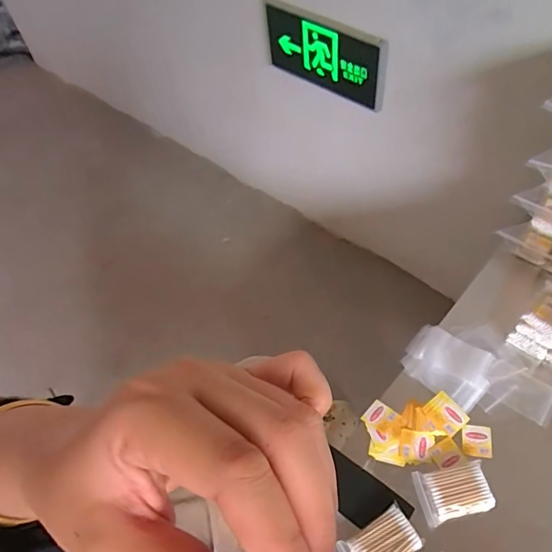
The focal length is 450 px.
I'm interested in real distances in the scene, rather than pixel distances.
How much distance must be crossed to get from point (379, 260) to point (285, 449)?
1.241m

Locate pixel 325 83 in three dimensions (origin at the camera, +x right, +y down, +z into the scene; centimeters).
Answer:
(12.1, -43.4, 108.5)

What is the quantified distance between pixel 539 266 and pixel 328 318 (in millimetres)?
664

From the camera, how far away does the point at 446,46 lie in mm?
894

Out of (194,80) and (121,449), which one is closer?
(121,449)

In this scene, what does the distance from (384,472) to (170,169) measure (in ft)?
4.742

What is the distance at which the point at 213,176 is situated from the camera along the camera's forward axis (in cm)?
167.3

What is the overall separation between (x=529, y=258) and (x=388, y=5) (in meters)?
0.670

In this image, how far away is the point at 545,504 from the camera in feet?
1.661

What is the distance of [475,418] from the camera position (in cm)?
58.2

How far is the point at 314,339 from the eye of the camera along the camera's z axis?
1281mm

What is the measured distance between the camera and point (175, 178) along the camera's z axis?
1.741 m

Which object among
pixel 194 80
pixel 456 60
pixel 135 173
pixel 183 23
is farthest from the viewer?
pixel 135 173

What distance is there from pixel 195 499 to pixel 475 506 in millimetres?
329

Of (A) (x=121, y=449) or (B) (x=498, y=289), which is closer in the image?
(A) (x=121, y=449)

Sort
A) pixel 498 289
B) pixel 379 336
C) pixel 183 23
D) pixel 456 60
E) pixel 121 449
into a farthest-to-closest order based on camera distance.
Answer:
1. pixel 183 23
2. pixel 379 336
3. pixel 456 60
4. pixel 498 289
5. pixel 121 449

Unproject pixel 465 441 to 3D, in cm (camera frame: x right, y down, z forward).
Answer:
(25.3, 22.2, 55.9)

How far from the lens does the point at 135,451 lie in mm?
142

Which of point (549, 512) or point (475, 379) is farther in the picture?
point (475, 379)

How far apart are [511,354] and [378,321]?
61.8 cm

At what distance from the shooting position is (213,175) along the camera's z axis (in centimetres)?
167.5

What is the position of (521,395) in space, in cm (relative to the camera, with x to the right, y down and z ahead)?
(34.5, 16.9, 58.2)

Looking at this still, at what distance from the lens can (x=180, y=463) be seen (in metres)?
0.133
